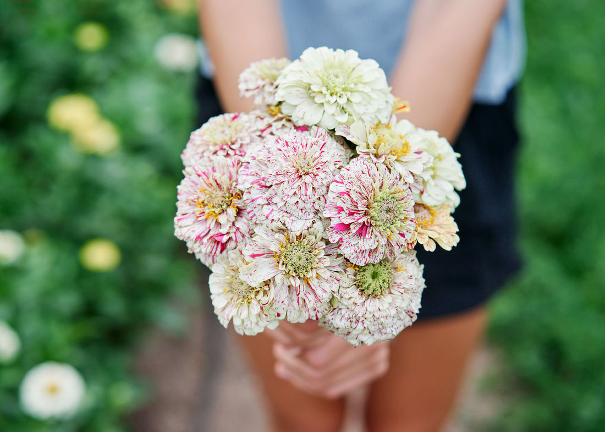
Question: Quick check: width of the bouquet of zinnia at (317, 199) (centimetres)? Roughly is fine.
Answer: About 21cm

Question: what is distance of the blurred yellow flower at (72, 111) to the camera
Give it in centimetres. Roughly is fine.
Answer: About 136cm

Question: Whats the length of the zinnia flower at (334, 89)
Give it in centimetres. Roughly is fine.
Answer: About 8cm

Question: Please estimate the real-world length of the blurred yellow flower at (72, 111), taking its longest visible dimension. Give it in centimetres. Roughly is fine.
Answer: About 9cm

